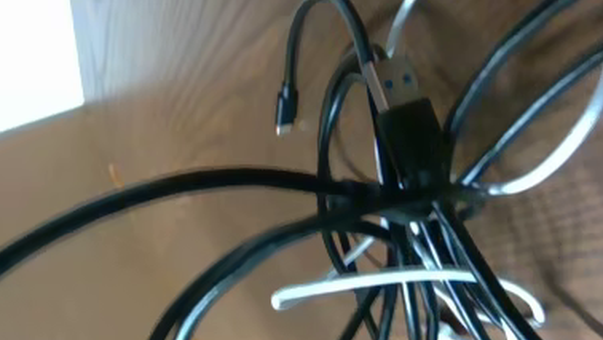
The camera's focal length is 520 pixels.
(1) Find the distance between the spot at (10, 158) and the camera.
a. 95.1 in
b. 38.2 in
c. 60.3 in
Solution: b
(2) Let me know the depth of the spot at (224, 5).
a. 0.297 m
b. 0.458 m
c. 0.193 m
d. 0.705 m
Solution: a
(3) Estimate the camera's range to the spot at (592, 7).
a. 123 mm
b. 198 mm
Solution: a
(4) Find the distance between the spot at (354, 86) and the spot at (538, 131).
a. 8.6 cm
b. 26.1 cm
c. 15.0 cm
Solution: a
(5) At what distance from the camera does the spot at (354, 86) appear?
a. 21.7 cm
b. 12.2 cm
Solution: a
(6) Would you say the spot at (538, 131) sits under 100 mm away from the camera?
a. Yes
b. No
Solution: b
